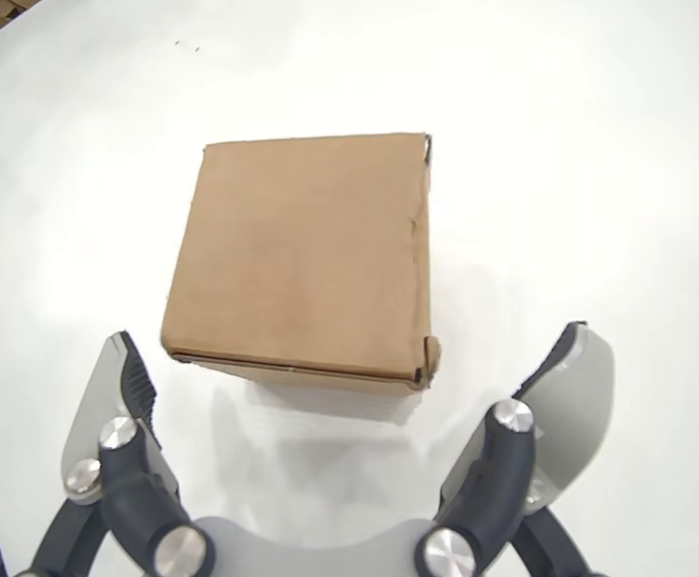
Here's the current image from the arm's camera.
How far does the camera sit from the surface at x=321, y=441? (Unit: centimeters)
It's roughly 17.1 cm from the lens.

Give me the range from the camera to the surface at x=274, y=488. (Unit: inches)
Roughly 6.5 in from the viewpoint.

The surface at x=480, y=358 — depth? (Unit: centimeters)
It's roughly 17.6 cm from the lens.

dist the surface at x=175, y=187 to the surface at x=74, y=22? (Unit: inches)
Best guess: 10.1 in.

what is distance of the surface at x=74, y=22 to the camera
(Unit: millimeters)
About 323 mm.

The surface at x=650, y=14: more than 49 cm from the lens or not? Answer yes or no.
no

